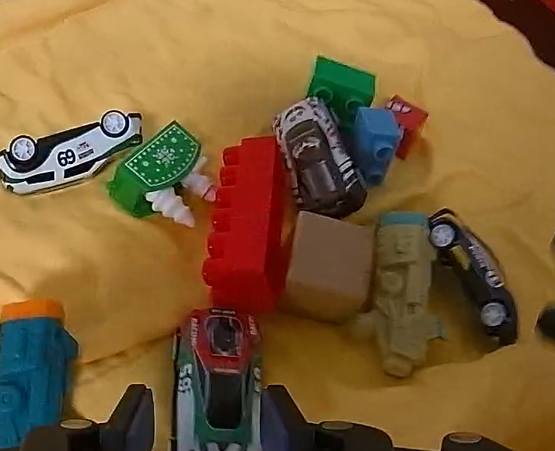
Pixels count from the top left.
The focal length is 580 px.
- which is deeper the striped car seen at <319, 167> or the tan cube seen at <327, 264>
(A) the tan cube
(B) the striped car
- (B)
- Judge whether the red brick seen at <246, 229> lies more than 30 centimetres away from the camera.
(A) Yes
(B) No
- (B)
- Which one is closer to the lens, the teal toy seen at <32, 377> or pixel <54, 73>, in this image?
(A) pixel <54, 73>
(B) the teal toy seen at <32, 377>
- (B)
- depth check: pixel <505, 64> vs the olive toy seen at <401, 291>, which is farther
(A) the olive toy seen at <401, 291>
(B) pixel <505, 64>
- (B)
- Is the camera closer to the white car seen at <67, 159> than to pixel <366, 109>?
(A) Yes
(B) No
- (A)
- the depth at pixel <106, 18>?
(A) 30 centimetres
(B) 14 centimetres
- (A)
